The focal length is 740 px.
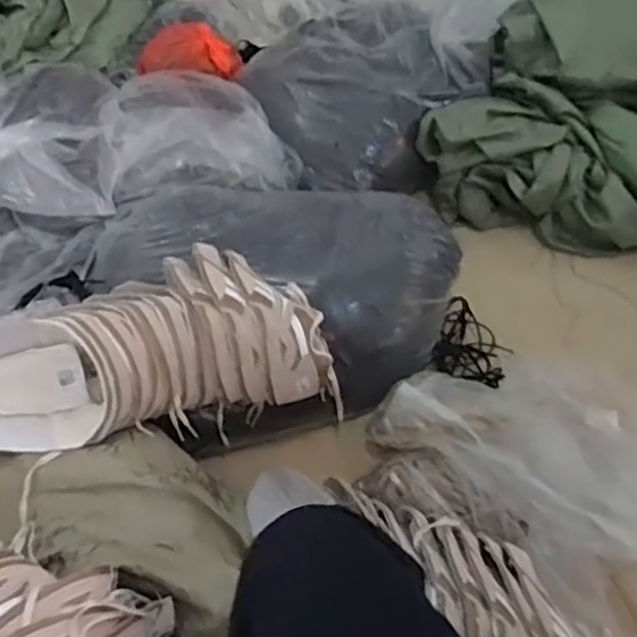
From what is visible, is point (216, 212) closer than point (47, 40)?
Yes

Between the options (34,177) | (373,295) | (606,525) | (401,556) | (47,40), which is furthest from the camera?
(47,40)

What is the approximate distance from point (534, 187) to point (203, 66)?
71.2cm

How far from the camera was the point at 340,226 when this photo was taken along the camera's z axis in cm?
113.3

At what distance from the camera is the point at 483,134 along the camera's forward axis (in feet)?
4.267

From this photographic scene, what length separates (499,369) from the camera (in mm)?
1146

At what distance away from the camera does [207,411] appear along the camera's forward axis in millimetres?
1060

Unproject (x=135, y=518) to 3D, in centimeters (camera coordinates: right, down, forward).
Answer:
(-20.7, 22.7, 82.8)

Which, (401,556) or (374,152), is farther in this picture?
(374,152)

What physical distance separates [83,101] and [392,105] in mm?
574

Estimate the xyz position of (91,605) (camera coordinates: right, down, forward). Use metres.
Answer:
(-0.199, 0.252, 0.639)

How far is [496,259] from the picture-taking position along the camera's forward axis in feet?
4.591

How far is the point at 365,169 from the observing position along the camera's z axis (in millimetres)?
1337

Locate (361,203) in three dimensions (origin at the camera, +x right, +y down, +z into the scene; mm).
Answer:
(66, -177, 1143)

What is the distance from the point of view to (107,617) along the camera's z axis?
0.627 metres

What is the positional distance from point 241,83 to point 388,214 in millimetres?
575

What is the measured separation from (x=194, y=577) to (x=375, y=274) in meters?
0.537

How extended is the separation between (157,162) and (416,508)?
717 mm

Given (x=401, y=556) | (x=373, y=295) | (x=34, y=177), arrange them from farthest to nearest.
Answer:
(x=34, y=177) → (x=373, y=295) → (x=401, y=556)

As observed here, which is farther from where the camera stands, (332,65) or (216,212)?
(332,65)

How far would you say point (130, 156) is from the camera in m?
1.294

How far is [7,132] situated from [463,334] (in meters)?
0.860

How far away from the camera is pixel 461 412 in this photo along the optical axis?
1039mm
